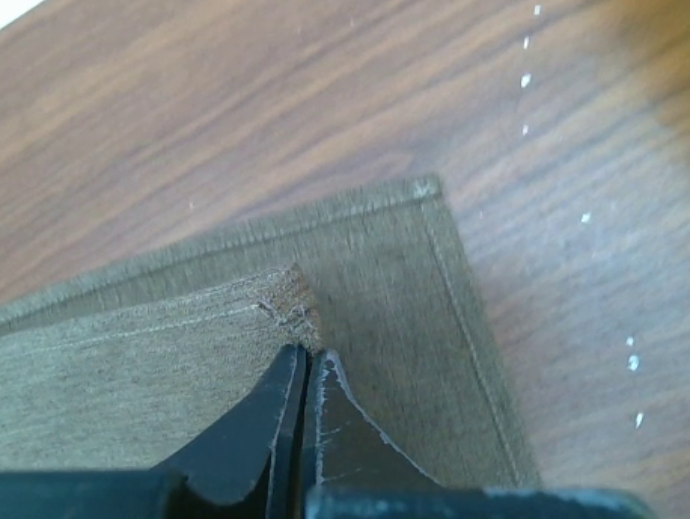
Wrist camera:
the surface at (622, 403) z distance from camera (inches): 7.9
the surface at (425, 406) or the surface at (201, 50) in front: surface at (425, 406)
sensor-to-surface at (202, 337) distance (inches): 8.8
